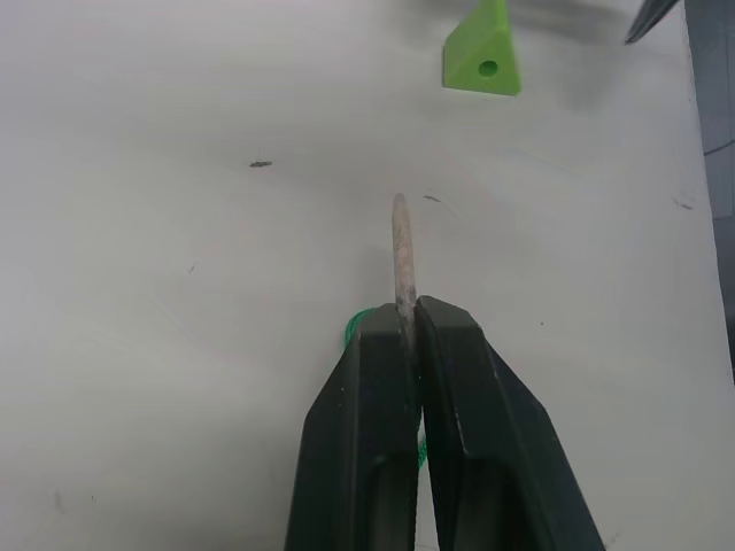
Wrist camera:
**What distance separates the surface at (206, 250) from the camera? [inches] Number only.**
5.5

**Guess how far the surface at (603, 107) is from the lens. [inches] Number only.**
7.3

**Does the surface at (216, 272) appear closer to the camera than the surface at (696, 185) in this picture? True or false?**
True.

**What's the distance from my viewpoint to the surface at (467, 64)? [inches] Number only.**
6.8

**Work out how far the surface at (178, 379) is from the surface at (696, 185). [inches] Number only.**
7.6

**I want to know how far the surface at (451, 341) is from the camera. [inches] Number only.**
2.8

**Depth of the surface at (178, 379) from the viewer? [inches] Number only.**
4.7

